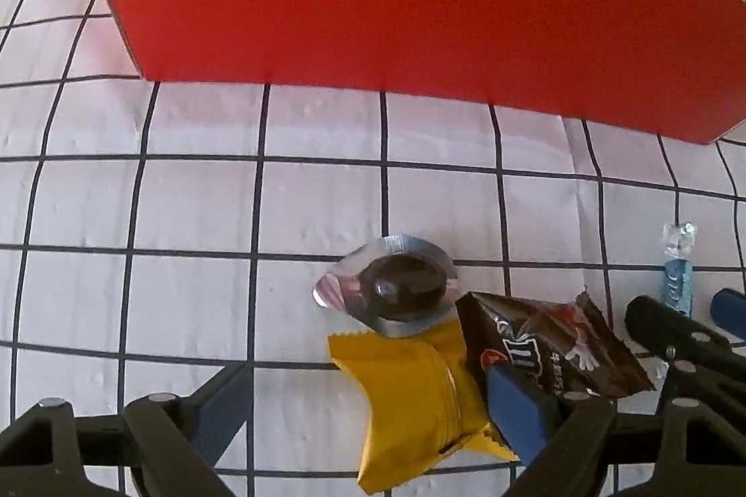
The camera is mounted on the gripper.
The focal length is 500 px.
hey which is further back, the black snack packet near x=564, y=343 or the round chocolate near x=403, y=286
the round chocolate
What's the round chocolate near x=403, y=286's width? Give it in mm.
~29 mm
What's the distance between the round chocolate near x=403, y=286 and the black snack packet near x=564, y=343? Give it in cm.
~5.6 cm
